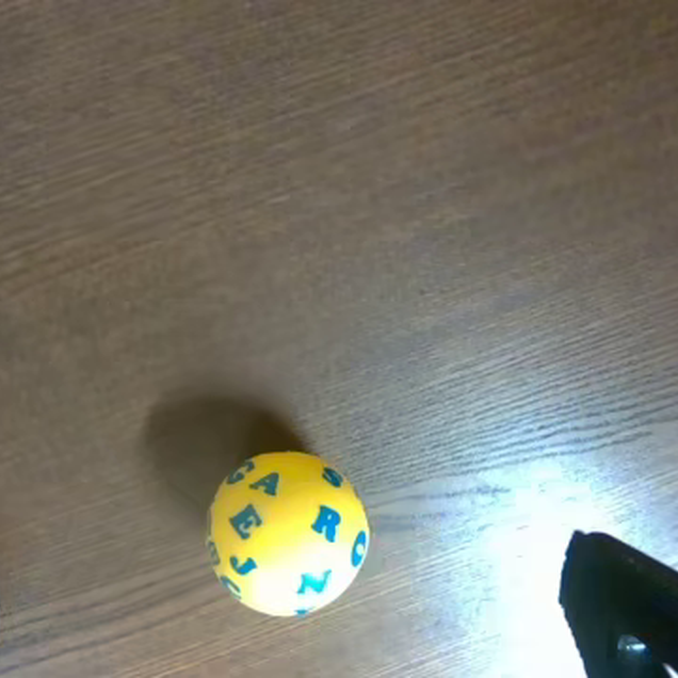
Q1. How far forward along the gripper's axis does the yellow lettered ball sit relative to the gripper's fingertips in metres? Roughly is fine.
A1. 0.11

